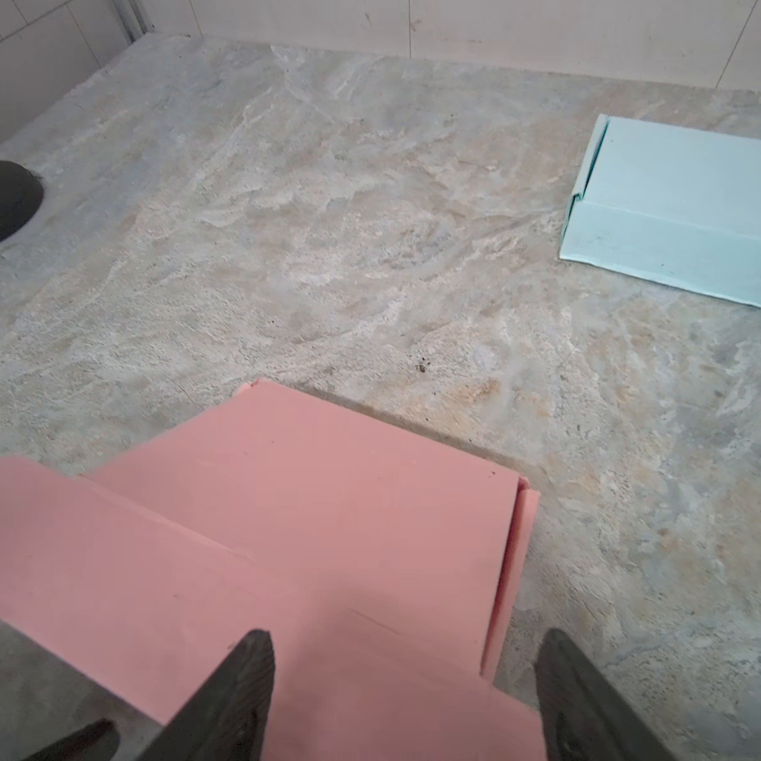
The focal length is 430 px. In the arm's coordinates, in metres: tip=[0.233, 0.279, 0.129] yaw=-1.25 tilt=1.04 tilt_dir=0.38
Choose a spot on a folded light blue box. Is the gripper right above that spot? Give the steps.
Folded light blue box: at (700, 211)
Spot straight below the gripper: (398, 661)
Gap right in the picture ≈ 0.191 m
Gap up in the picture ≈ 0.236 m
Picture right, in the arm's axes = (cos(yaw), sin(yaw)) = (cos(-1.25), sin(-1.25)) = (0.315, -0.949)
Picture up, in the arm's axes = (-sin(yaw), cos(yaw)) = (0.949, 0.315)
Move = gap right × picture right + gap up × picture up = 0.191 × (0.315, -0.949) + 0.236 × (0.949, 0.315) = (0.284, -0.107) m
Target = tip + move = (0.233, 0.279) + (0.284, -0.107) = (0.517, 0.172) m
Distance to move = √(0.284² + (-0.107)²) = 0.303 m
Lined up (within 0.02 m)? 0.303 ≥ 0.02, so no
